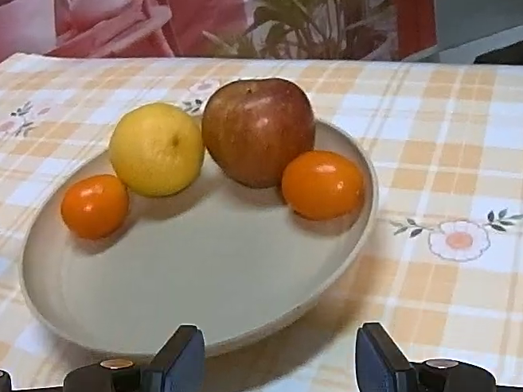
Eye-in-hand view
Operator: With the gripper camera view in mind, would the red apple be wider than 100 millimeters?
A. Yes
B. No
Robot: B. No
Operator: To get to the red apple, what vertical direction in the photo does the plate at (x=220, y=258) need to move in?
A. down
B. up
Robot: B. up
